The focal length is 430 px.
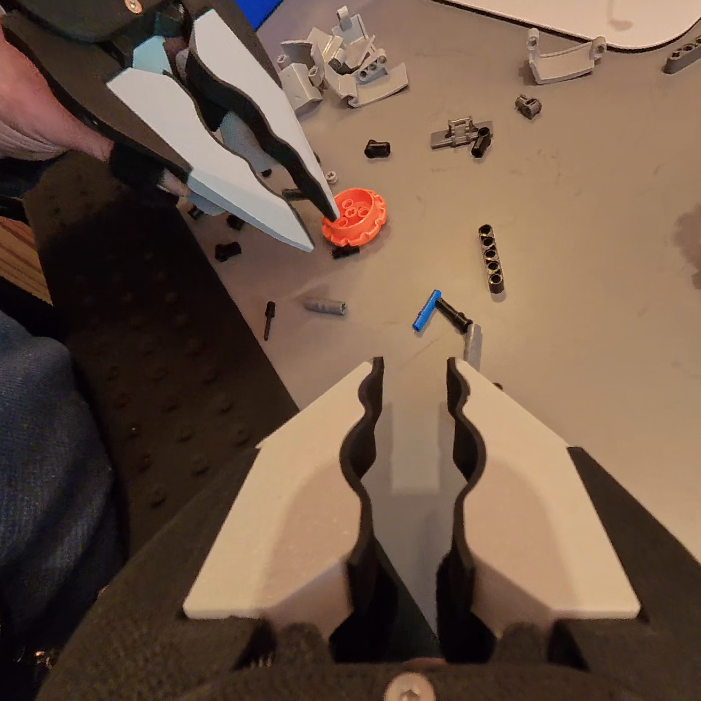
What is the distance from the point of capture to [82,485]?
20.6 cm

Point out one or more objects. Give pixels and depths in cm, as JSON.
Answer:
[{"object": "grey pin", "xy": [473, 343], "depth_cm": 20.0}]

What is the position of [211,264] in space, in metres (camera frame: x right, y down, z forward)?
(-0.084, -0.052, 0.301)

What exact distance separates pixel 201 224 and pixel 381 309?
0.161m

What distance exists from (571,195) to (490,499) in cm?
21.1

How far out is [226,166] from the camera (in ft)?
0.743

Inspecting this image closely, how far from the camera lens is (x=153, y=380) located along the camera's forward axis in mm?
248

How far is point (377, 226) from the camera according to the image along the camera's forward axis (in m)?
0.258

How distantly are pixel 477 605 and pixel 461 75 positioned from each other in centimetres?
33.5

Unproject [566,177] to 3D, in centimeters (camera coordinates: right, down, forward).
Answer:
(12.1, -9.4, 23.5)

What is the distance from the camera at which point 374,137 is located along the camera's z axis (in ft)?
1.017

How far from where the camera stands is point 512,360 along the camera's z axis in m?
0.196

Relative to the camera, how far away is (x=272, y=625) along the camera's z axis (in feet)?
0.198

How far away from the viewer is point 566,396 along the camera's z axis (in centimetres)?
17.8

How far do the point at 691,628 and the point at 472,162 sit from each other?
0.868 ft
